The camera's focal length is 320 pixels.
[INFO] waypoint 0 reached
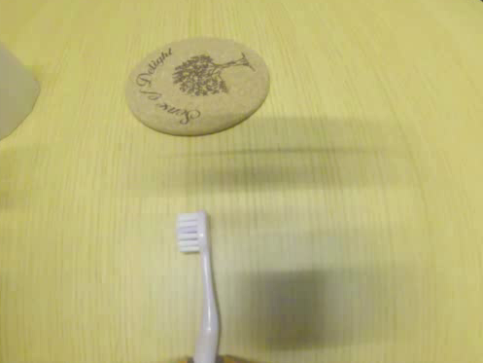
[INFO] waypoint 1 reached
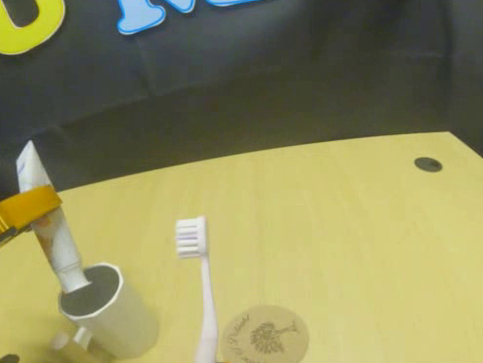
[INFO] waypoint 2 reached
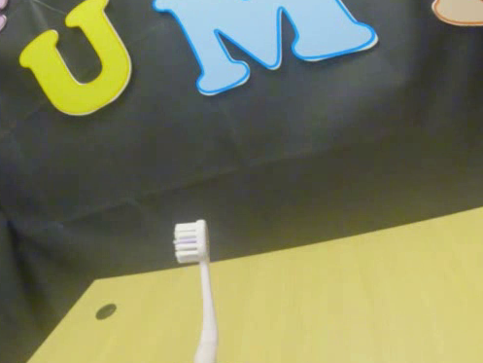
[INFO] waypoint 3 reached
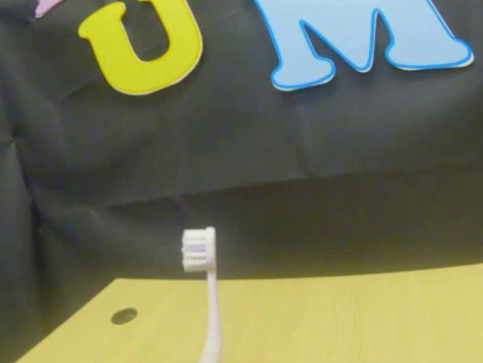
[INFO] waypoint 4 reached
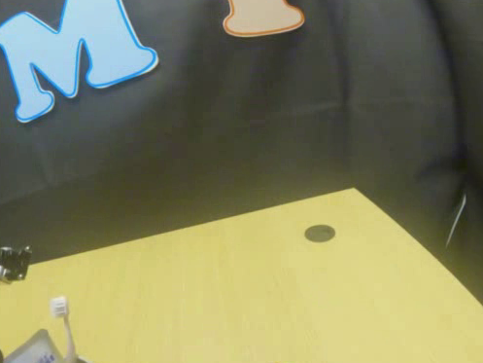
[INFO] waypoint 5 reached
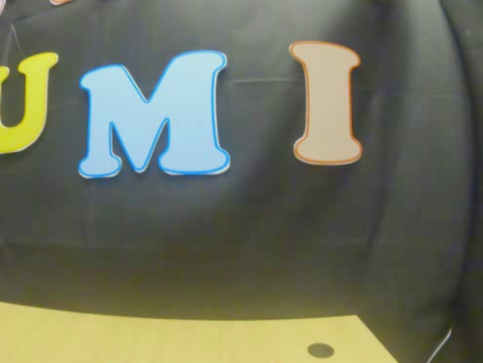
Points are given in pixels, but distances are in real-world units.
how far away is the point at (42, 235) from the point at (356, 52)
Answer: roughly 35 inches
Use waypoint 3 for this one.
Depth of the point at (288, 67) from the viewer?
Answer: roughly 19 inches
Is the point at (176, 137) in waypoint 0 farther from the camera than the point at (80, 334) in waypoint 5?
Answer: no
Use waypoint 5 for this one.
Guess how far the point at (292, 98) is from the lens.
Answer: roughly 25 inches
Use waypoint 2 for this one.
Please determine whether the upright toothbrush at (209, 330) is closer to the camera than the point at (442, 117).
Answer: yes
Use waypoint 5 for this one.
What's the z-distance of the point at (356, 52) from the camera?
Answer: roughly 25 inches
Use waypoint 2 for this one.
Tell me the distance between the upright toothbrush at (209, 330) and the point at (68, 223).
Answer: roughly 30 inches
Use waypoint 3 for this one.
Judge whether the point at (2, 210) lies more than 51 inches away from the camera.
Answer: no
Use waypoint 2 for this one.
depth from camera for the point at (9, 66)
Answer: roughly 24 inches
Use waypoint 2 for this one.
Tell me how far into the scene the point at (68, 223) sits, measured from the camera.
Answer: roughly 29 inches
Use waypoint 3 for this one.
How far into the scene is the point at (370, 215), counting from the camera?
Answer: roughly 19 inches
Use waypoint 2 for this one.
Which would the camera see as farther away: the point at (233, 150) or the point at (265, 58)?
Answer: the point at (233, 150)
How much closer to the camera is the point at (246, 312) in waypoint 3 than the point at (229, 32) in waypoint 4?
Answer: 3 inches
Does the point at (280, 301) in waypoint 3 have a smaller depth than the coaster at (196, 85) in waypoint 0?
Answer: no
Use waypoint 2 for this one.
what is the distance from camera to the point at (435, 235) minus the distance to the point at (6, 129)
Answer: roughly -8 inches
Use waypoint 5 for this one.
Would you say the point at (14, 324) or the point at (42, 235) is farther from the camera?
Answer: the point at (42, 235)
